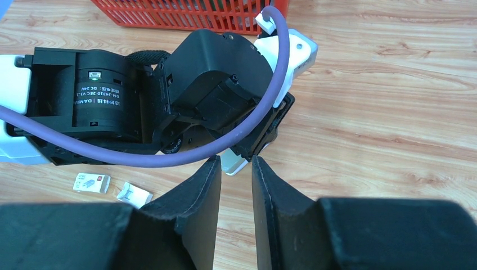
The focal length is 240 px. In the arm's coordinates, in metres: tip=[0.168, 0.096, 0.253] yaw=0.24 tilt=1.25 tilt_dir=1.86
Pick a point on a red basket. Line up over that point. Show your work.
Red basket: pixel (223, 16)
Where the gripper would land: (258, 201)
Gap right in the picture: about -0.049 m
Gap up in the picture: about 0.324 m
Picture right, in the arm's axes = (cos(yaw), sin(yaw)) = (cos(0.24), sin(0.24)) = (0.971, 0.238)
Picture up, in the arm's axes = (-sin(yaw), cos(yaw)) = (-0.238, 0.971)
Move = gap right * picture right + gap up * picture up = -0.049 * (0.971, 0.238) + 0.324 * (-0.238, 0.971) = (-0.125, 0.303) m
Target = tip + move = (0.168, 0.096) + (-0.125, 0.303) = (0.043, 0.399) m
Length of the move = sqrt((-0.125)^2 + 0.303^2) = 0.328 m
Lined up to begin with (within 0.02 m)? 0.328 >= 0.02, so no
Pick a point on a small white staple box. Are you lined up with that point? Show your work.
Small white staple box: pixel (91, 183)
Where the gripper would land: (258, 201)
Gap right in the picture: about -0.282 m
Gap up in the picture: about 0.032 m
Picture right, in the arm's axes = (cos(yaw), sin(yaw)) = (cos(0.24), sin(0.24)) = (0.971, 0.238)
Picture up, in the arm's axes = (-sin(yaw), cos(yaw)) = (-0.238, 0.971)
Move = gap right * picture right + gap up * picture up = -0.282 * (0.971, 0.238) + 0.032 * (-0.238, 0.971) = (-0.281, -0.036) m
Target = tip + move = (0.168, 0.096) + (-0.281, -0.036) = (-0.113, 0.060) m
Length of the move = sqrt((-0.281)^2 + (-0.036)^2) = 0.283 m
Lined up (within 0.02 m)? 0.283 >= 0.02, so no
